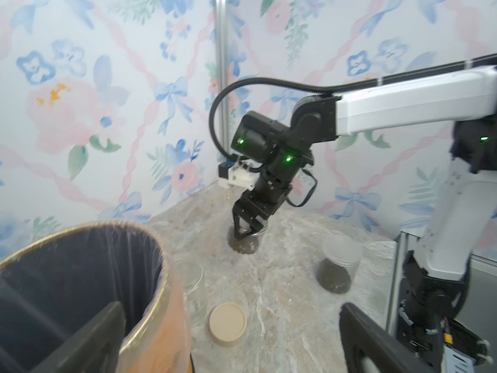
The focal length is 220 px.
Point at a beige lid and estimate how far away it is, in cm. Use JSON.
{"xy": [228, 317], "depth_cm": 46.8}
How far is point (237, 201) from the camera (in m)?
0.42
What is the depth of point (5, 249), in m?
0.50
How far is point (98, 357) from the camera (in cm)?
7.4
